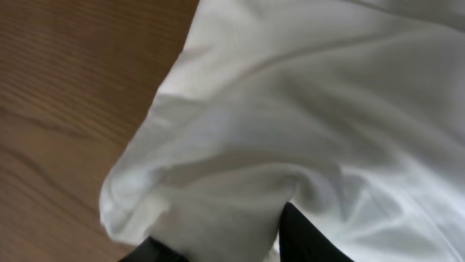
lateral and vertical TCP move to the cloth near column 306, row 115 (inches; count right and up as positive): (1.7, 0.7)
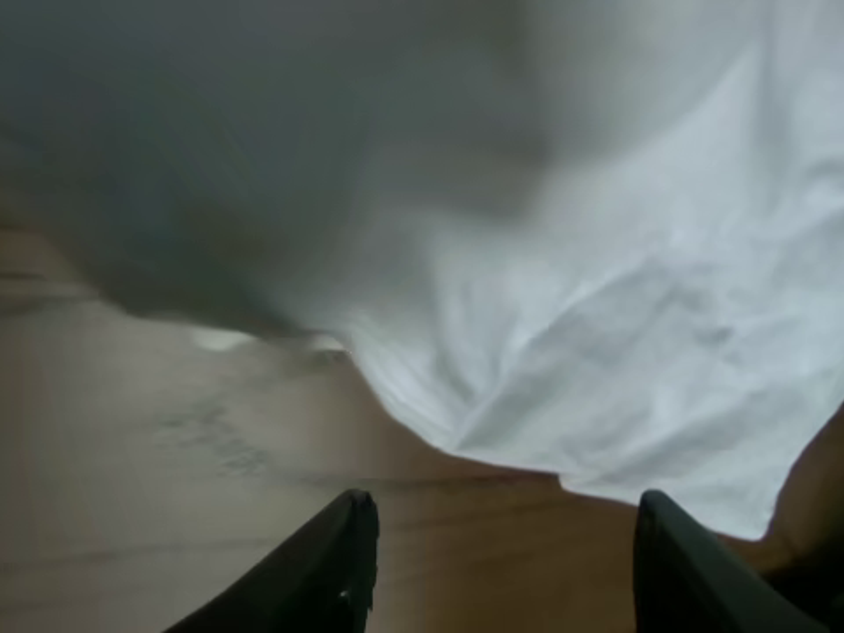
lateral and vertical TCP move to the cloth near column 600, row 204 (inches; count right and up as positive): (1.2, 1.1)
